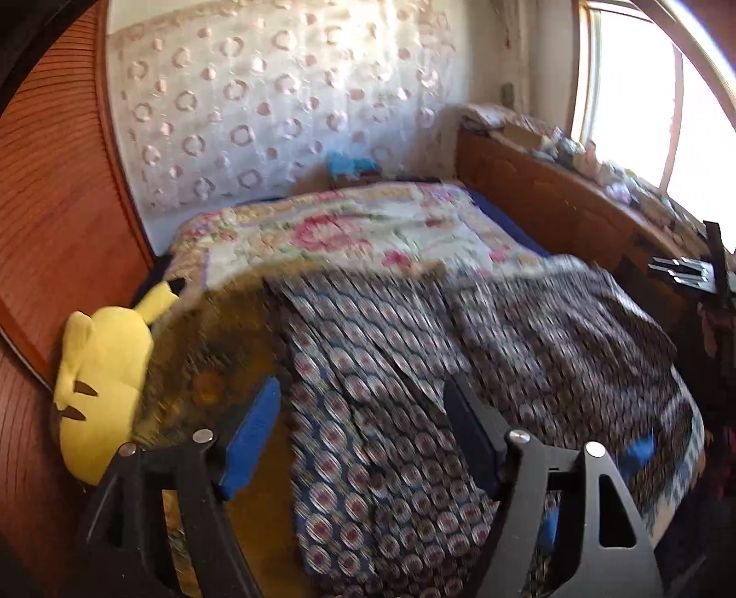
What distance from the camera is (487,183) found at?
1.665 meters

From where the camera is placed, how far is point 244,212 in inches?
41.29

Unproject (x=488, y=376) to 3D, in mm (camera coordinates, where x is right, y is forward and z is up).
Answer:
(122, 247, -64)

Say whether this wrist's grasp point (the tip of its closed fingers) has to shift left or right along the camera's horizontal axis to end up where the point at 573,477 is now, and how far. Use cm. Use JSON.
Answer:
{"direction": "right", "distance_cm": 6.0}

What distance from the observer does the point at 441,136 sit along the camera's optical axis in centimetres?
171.0

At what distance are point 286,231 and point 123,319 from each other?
0.668 meters

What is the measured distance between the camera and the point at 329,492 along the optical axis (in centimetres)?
13.8

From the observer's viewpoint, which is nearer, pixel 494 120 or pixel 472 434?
pixel 472 434

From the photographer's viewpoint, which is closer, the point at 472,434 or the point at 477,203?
the point at 472,434

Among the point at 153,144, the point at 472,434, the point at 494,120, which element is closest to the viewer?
the point at 472,434

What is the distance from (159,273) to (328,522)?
0.934 m

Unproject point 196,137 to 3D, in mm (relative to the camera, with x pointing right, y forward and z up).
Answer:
(-985, 1259, 1030)

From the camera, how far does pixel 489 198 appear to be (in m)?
1.694

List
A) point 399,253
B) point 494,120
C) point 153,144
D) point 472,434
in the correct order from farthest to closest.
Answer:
1. point 494,120
2. point 153,144
3. point 399,253
4. point 472,434

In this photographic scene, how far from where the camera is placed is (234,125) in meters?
1.304

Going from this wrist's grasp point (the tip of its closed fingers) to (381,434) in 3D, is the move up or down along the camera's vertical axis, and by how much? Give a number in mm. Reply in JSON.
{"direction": "down", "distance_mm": 47}

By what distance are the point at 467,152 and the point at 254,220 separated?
1.608 metres

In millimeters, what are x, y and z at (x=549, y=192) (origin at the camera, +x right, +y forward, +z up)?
(1030, 1201, 639)

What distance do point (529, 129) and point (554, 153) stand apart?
21.3 cm

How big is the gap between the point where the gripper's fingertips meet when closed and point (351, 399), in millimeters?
51

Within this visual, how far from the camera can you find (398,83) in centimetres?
138.2

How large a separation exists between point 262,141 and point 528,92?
1.813m

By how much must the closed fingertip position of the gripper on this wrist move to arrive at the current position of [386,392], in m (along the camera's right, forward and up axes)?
(0.018, 0.059, -0.022)

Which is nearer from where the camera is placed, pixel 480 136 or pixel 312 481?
pixel 312 481

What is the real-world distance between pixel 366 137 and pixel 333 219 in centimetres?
99.6

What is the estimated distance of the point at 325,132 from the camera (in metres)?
1.535

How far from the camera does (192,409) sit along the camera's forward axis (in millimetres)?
175
